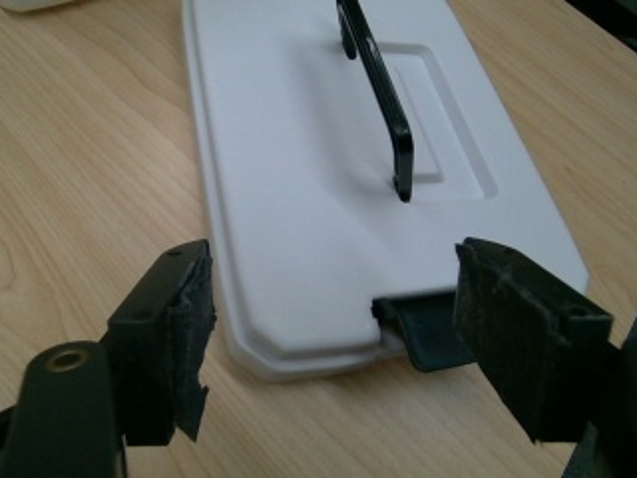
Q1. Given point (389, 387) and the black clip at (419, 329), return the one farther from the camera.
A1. I'd go with point (389, 387).

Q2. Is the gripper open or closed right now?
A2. The gripper is open, with a wide gap between its two fingers.

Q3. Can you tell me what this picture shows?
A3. A robot gripper's two black fingers reach toward a white plastic case or lid with a black handle and a black latch, resting on a light wood-grain surface.

